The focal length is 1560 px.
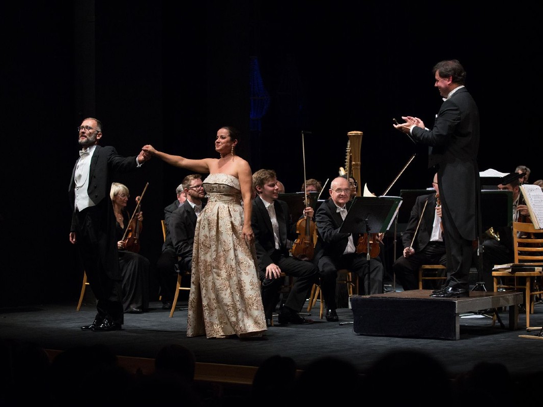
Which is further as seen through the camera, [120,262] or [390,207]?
[120,262]

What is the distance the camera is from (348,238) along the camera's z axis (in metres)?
12.1

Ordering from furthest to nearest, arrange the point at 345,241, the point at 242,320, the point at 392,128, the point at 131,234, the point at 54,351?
the point at 392,128, the point at 131,234, the point at 345,241, the point at 242,320, the point at 54,351

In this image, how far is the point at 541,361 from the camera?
7.67 meters

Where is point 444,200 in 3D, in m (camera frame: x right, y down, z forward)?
(1.04, -0.02, 9.37)

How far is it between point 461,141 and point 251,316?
1757 mm

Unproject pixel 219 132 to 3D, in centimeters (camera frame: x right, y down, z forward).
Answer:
(-34, -47, 1026)

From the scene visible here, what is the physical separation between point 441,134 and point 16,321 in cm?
442

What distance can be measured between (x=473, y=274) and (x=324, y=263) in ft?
10.6

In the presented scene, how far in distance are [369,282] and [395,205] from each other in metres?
0.61

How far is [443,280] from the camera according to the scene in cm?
1389

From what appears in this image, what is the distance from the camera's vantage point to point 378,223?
36.4 feet

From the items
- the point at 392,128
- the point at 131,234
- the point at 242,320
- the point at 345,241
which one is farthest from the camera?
the point at 392,128

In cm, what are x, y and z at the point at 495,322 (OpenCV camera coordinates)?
(160, 85, 1112)

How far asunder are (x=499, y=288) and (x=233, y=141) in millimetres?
5235

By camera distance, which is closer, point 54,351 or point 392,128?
point 54,351

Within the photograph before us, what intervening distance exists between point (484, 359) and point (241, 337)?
2.44 meters

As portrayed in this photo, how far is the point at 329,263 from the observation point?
1182cm

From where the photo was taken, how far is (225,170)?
10.2 m

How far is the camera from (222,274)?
994 cm

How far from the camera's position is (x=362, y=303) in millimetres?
9849

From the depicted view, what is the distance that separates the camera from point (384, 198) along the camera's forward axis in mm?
10927

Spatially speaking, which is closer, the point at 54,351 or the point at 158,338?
the point at 54,351
